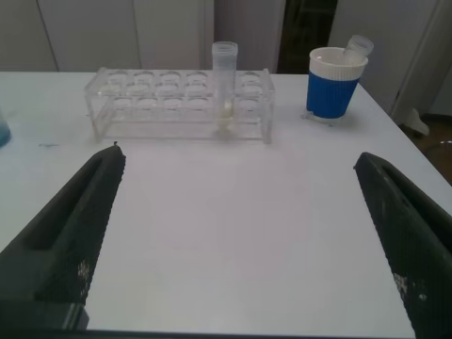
Measured along its longest side, the blue-banded white cup at (336, 69) is about four inches.
